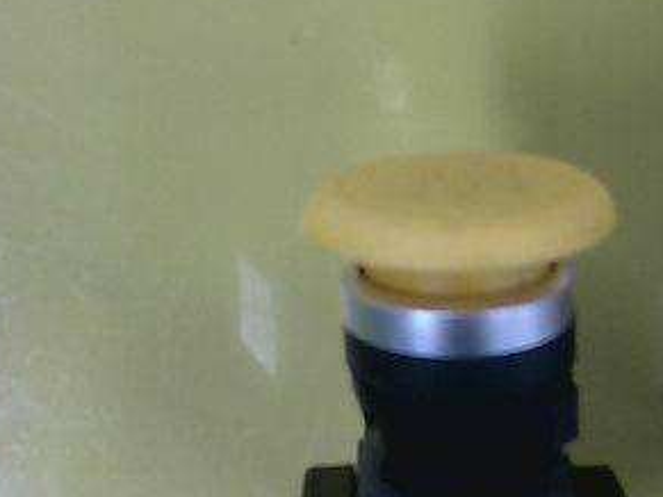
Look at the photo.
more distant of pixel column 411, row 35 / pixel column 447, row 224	Pixel column 411, row 35
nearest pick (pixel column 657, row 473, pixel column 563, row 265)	Pixel column 563, row 265
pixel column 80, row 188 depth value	184 millimetres
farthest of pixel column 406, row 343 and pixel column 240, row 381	Pixel column 240, row 381
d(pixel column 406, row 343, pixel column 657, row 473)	80 millimetres
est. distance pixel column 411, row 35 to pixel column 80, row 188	62 millimetres
